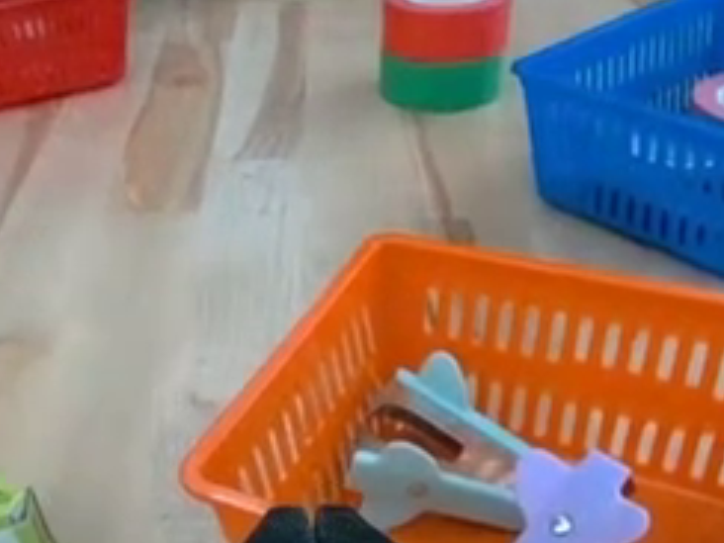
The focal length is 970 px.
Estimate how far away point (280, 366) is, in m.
0.231
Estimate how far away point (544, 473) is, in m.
0.216
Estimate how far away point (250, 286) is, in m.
0.364
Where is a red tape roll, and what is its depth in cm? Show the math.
Pixel: (443, 10)
Edges: (384, 17), (508, 17)
Span in the image = 508 − 384 = 124 px
True span ≈ 5.8 cm
Distance = focal length × true span ÷ span in the image = 970 × 5.8 ÷ 124 = 45.4 cm
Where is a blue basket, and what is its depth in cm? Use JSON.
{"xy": [722, 194], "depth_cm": 32.4}
